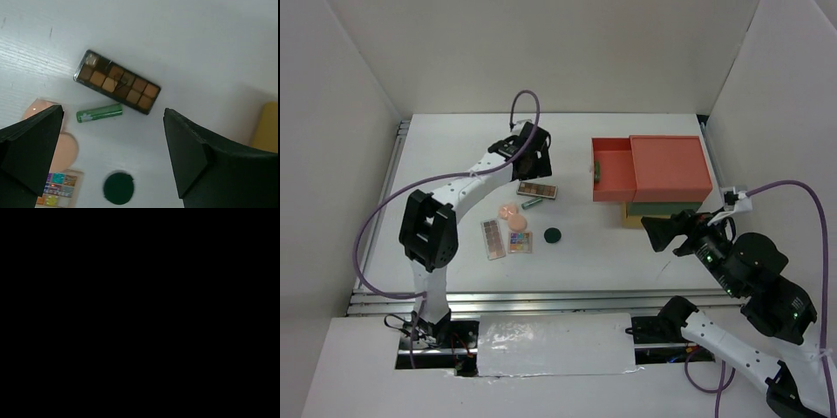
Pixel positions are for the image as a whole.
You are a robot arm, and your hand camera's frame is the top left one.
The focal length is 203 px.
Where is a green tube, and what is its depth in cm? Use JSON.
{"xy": [99, 113], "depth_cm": 31.1}
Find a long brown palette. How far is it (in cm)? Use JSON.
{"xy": [117, 81], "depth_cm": 32.0}
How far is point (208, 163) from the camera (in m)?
0.074
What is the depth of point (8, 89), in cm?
29.6
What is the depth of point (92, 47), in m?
0.314
